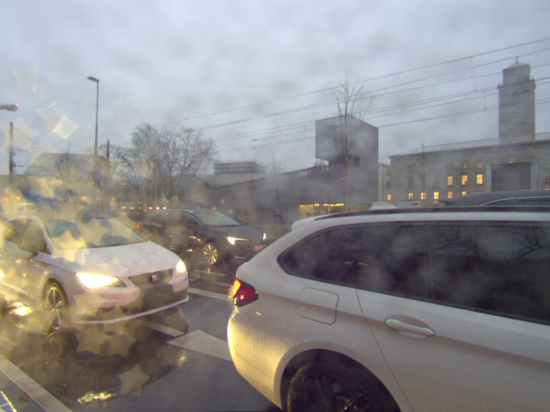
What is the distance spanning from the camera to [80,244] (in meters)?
5.61

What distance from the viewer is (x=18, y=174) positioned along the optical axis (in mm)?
28511

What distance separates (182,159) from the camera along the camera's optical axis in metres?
70.7

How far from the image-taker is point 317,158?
45.7 metres

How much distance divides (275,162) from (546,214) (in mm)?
24583

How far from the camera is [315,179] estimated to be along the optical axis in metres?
46.0

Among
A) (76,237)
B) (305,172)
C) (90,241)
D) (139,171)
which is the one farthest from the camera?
(139,171)

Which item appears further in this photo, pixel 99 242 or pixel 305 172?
pixel 305 172

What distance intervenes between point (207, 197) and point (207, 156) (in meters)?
20.7

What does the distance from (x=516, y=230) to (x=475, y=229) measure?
6.4 inches

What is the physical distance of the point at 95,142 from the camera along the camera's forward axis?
61.4ft

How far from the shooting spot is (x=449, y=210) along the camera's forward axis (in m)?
1.88

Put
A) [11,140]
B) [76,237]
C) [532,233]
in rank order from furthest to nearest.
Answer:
[11,140] > [76,237] > [532,233]

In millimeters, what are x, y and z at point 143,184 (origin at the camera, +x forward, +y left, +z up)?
(58748, 23144, 3737)

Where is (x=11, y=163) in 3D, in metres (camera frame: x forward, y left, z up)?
(31.68, 25.79, 4.04)

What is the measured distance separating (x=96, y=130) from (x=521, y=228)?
20.9 metres

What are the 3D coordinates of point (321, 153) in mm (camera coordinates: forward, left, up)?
(45356, -6062, 6613)

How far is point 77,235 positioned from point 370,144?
151 feet

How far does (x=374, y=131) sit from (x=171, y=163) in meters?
40.7

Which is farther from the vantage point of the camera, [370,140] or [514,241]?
[370,140]

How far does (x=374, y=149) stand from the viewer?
163 feet

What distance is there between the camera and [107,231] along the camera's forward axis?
6.07 m

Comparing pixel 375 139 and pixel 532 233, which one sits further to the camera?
pixel 375 139
